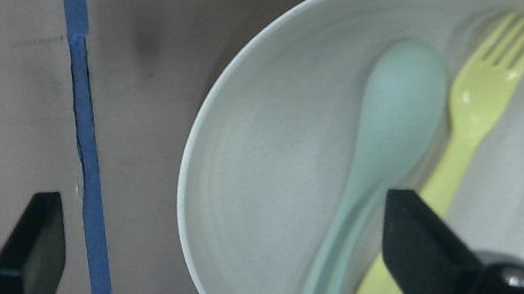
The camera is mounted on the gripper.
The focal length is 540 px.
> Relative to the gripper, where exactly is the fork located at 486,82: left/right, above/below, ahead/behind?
To get to the fork located at 486,82: 11.2 cm right, 2.2 cm up and 7.1 cm forward.
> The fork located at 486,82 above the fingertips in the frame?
Yes.
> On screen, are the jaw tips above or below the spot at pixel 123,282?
In the picture, the jaw tips are above the spot at pixel 123,282.
